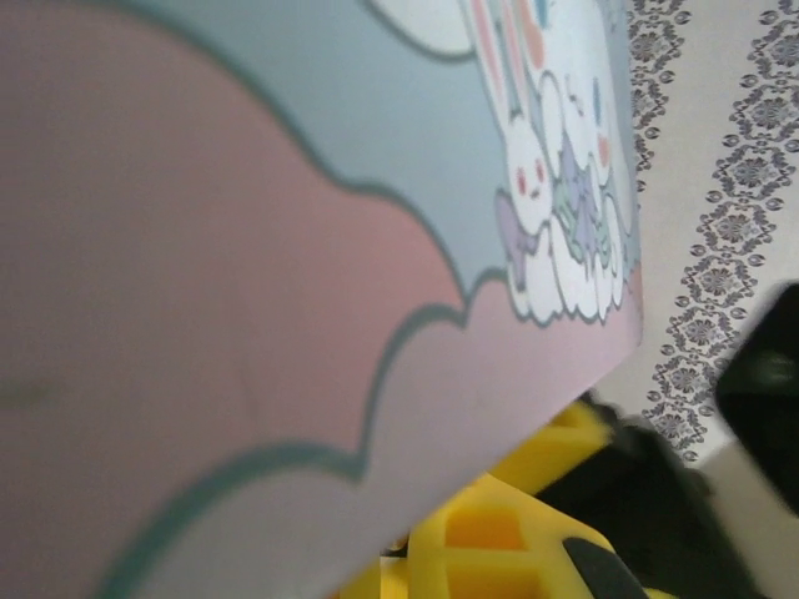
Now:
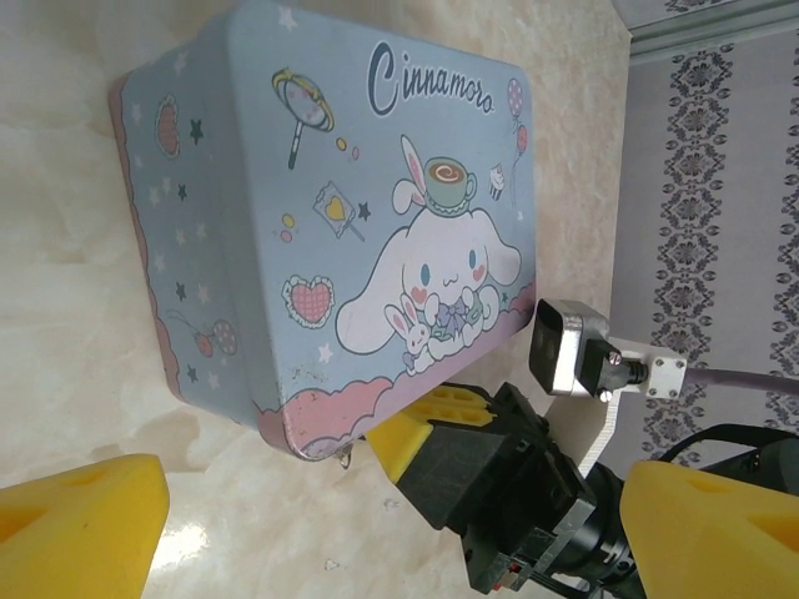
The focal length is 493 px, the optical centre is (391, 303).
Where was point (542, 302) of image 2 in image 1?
moved
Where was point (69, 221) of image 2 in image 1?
out of view
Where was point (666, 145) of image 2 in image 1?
out of view
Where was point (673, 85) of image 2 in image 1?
out of view
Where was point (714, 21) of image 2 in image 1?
out of view
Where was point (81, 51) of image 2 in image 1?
out of view
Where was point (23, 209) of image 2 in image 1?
out of view
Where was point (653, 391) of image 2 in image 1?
moved
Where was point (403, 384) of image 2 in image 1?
moved
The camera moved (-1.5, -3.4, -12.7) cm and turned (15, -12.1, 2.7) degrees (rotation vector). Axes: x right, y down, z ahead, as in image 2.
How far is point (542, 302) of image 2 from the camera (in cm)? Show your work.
Match in image 1: it moved, so can't triangulate
Depth: about 25.3 cm
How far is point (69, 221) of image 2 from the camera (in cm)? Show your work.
Match in image 1: out of view, so can't triangulate
Depth: about 15.9 cm
